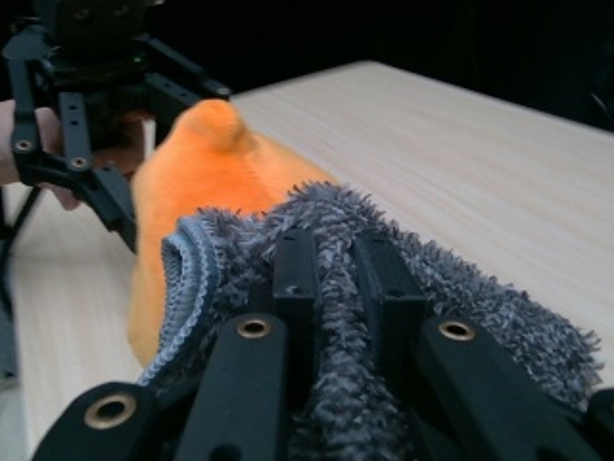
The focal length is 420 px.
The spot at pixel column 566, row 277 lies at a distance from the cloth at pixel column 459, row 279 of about 10.0 inches.
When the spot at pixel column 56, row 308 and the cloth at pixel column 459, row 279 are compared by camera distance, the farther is the spot at pixel column 56, row 308.
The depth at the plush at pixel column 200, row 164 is 5.5 inches.
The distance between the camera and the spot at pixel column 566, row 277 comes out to 11.9 inches.
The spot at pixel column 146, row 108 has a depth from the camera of 8.8 inches.
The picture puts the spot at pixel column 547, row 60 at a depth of 56.4 inches.
